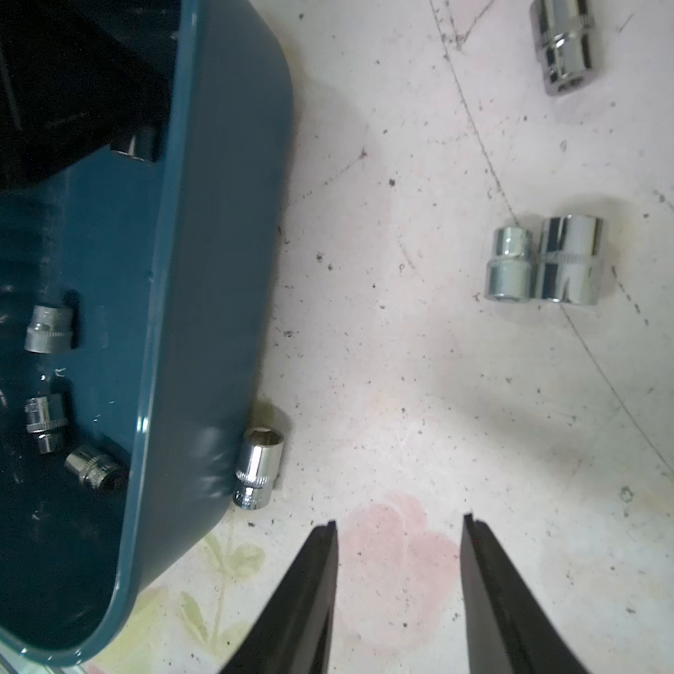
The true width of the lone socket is 2 cm.
